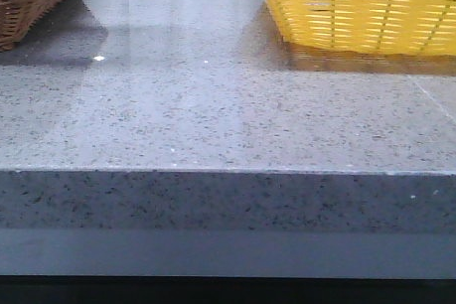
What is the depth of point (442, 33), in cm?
34.9
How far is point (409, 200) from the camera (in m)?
0.25
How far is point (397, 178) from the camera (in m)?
0.25
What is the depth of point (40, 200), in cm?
25.9
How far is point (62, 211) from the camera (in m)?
0.26
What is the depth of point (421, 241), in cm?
29.0
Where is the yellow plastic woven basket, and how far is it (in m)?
(350, 11), 0.347 m
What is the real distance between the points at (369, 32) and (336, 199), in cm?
15.4
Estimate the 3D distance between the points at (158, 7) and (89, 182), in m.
0.64
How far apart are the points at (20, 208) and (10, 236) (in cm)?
4.3
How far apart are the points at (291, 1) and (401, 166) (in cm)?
14.5
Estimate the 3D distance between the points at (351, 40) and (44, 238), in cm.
25.5
